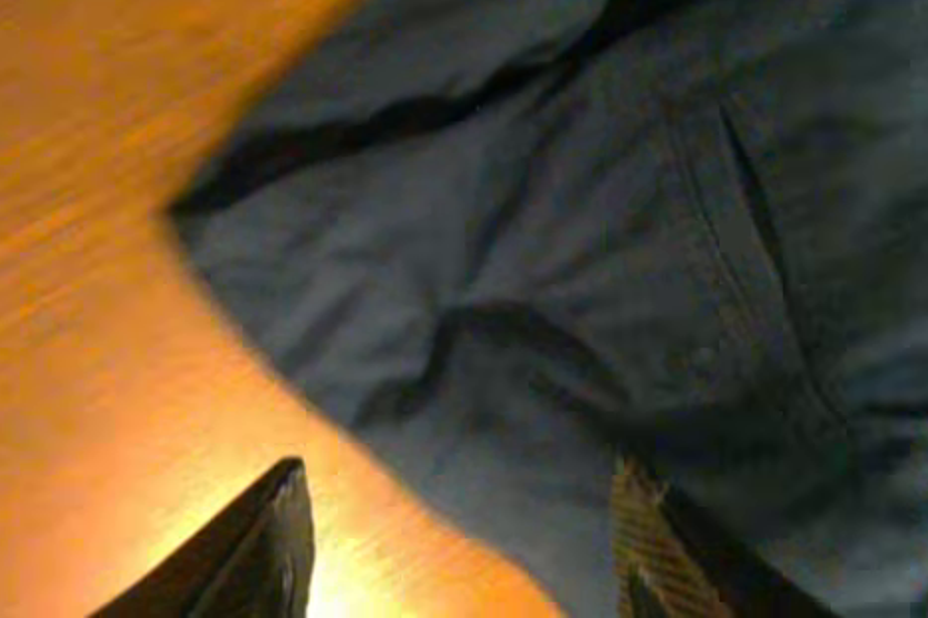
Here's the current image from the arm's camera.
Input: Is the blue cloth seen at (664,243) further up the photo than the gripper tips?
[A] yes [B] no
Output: A
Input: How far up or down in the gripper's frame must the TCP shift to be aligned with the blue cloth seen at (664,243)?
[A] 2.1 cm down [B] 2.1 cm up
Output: A
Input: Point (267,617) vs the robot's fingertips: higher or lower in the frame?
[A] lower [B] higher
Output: A
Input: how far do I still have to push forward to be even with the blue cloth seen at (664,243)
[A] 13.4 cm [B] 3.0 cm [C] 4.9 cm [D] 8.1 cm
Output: A
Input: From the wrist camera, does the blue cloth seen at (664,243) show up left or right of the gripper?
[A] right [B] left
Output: A
